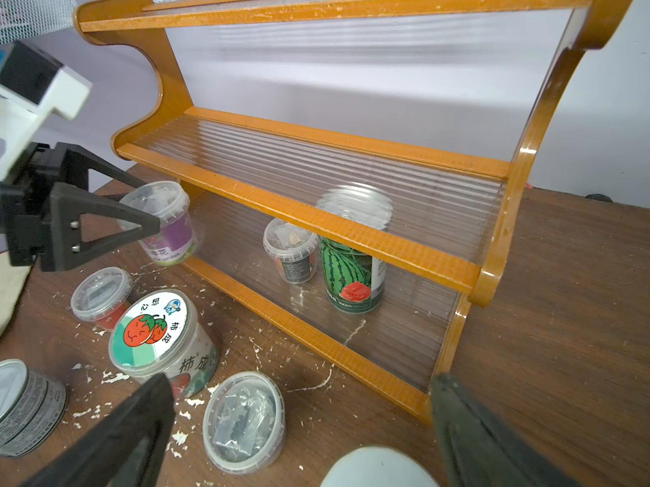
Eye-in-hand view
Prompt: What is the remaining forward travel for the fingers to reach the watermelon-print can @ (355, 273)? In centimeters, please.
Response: about 16.8 centimeters

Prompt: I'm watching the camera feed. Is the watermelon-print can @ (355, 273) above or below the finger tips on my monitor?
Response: above

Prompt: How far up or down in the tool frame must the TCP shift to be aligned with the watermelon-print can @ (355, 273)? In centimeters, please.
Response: down 6.7 centimeters

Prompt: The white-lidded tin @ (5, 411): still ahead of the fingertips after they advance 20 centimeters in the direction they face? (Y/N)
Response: N

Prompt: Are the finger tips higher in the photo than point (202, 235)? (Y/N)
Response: N

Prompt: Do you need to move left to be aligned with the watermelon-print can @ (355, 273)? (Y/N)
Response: N

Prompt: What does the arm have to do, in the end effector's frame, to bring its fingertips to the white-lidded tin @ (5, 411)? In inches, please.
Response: left 11.1 inches, down 6.7 inches, forward 4.0 inches

